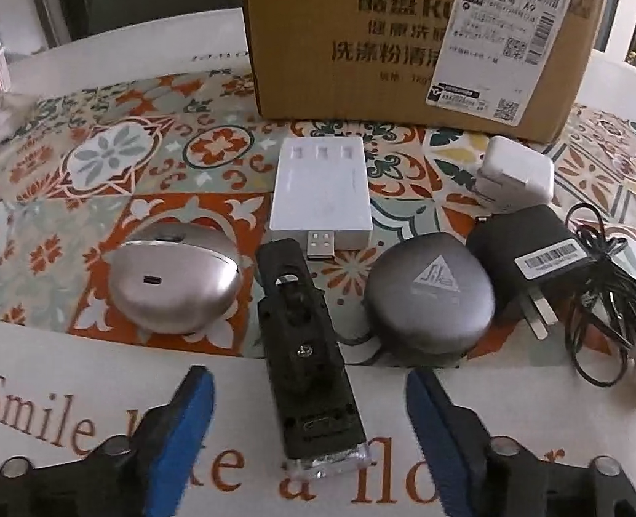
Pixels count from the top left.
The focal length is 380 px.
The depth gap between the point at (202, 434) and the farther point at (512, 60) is 10 cm.
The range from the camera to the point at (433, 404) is 9 cm.
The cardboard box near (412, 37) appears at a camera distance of 19 cm.
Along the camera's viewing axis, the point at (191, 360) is 15 cm out.
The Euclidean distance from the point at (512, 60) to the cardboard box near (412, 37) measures 7 cm.
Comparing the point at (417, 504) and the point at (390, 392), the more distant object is the point at (390, 392).
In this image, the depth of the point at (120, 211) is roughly 21 cm.
